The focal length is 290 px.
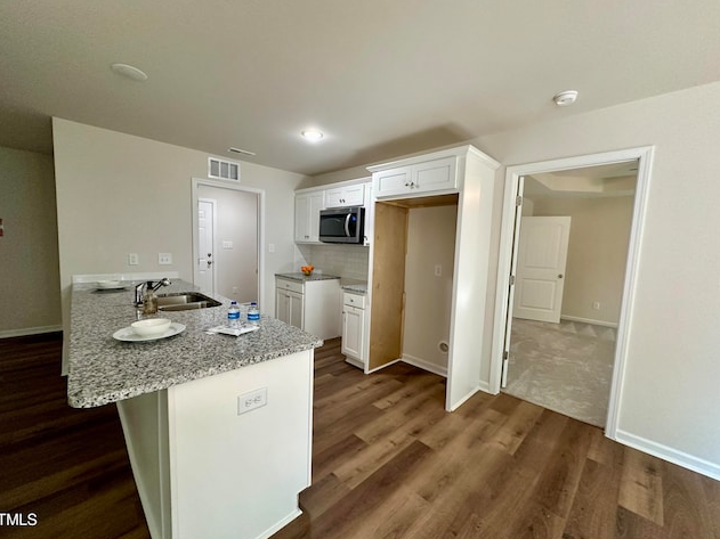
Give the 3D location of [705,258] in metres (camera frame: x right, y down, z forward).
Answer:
(2.16, -0.07, 1.78)

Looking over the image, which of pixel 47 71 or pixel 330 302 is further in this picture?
pixel 330 302

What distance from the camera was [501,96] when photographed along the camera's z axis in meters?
1.95

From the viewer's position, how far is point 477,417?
2.33 metres

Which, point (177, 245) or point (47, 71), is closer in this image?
point (47, 71)

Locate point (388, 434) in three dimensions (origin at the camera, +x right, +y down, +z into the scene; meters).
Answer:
(0.21, 1.21, 2.08)

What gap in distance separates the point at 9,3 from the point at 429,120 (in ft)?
7.95

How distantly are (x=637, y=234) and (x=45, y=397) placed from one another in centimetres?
478

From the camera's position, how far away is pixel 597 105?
202cm

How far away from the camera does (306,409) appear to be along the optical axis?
1392 millimetres

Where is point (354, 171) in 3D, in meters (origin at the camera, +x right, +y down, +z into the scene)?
(-0.08, -1.35, 3.94)

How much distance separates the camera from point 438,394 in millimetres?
2654

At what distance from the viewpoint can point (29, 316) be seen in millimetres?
3912

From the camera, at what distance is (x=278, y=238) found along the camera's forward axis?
426 cm

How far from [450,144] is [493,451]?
8.85ft

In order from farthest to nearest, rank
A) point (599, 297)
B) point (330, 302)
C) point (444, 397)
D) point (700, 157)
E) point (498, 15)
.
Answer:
point (599, 297), point (330, 302), point (444, 397), point (700, 157), point (498, 15)

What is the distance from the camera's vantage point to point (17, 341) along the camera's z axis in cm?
363

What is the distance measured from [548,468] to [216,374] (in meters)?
2.07

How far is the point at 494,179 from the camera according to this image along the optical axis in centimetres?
261

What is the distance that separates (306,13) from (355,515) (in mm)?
2443

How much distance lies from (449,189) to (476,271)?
0.78m

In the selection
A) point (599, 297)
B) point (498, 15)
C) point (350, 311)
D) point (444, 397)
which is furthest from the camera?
point (599, 297)

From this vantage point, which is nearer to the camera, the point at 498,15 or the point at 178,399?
the point at 178,399
